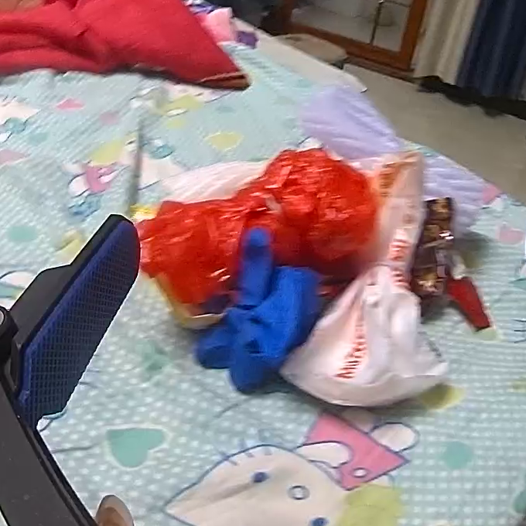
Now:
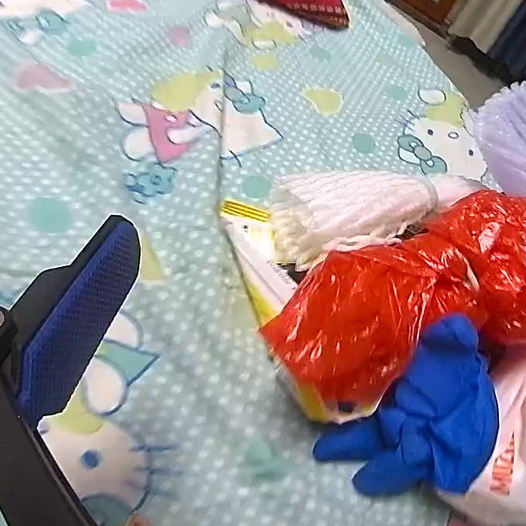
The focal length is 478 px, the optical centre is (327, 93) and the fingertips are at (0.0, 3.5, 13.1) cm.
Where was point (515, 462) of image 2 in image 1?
[363, 357]
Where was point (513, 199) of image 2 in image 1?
[307, 151]
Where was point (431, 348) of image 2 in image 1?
[247, 258]
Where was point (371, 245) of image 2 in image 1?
[206, 201]
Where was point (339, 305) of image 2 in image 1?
[179, 238]
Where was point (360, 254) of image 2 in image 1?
[191, 205]
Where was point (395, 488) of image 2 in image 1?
[256, 378]
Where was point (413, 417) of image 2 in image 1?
[244, 309]
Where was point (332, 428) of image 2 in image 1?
[201, 334]
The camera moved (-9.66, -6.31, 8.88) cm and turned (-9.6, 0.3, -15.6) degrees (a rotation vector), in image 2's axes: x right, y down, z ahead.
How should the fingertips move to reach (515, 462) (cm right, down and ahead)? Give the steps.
In image 1: (363, 357)
Lens distortion: too large to triangulate
Estimated depth ≈ 14.6 cm
Right of the camera ≈ 8.0 cm
Down from the camera ≈ 15.8 cm
Offset = (right, down, depth) - fingertips = (8.0, 15.8, 14.6) - (0.0, 3.5, 13.1) = (8.0, 12.3, 1.5) cm
Would closing now pinch that exact spot? no
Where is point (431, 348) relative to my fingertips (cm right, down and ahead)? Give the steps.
In image 1: (247, 258)
Lens distortion: too large to triangulate
Estimated depth ≈ 15.5 cm
Right of the camera ≈ 3.8 cm
Down from the camera ≈ 9.4 cm
Offset = (right, down, depth) - fingertips = (3.8, 9.4, 15.5) - (0.0, 3.5, 13.1) = (3.8, 5.9, 2.4) cm
Would closing now pinch that exact spot? no
